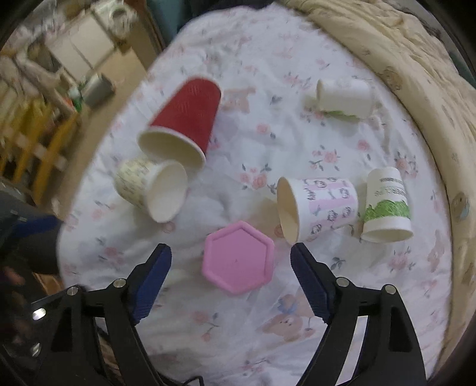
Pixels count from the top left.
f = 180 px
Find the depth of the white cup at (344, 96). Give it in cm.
19.2cm
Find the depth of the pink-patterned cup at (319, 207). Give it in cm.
14.3cm
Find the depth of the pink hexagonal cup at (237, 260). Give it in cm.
11.6cm
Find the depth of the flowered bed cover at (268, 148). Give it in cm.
23.1cm
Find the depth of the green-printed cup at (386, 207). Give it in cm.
14.2cm
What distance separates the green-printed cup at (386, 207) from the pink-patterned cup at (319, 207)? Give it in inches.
3.6in
